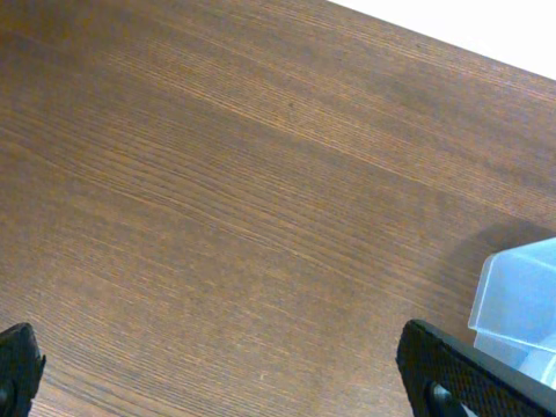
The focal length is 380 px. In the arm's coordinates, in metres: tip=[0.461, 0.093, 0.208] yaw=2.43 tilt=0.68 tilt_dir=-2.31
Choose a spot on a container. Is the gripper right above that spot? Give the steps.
Container: at (532, 308)
Going straight down, the gripper lands at: (215, 311)
Gap right in the picture ≈ 0.261 m
Gap up in the picture ≈ 0.003 m
Picture right, in the arm's axes = (cos(yaw), sin(yaw)) = (cos(2.43), sin(2.43)) = (-0.757, 0.653)
Picture up, in the arm's axes = (-sin(yaw), cos(yaw)) = (-0.653, -0.757)
Move = gap right × picture right + gap up × picture up = 0.261 × (-0.757, 0.653) + 0.003 × (-0.653, -0.757) = (-0.200, 0.168) m
New position = tip + move = (0.461, 0.093) + (-0.200, 0.168) = (0.261, 0.261) m
Length of the move = √((-0.200)² + 0.168²) = 0.261 m
Lined up (within 0.02 m)? 0.261 ≥ 0.02, so no
